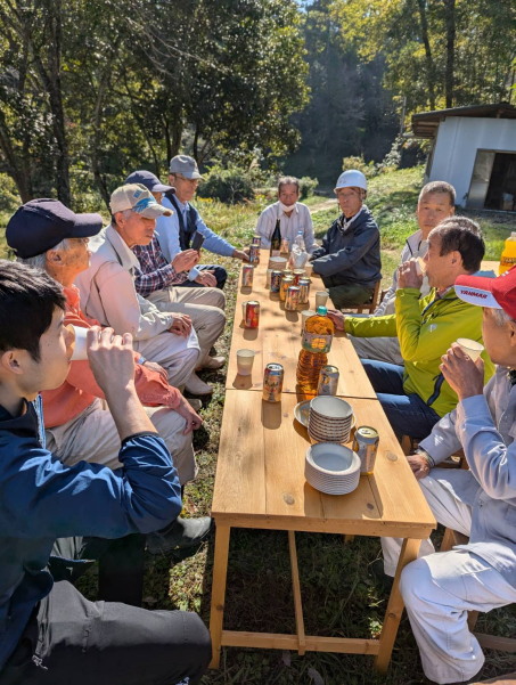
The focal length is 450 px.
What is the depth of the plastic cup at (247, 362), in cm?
241.6
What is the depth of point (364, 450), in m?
1.76
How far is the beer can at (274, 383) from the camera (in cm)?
218.6
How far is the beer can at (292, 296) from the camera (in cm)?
338.9
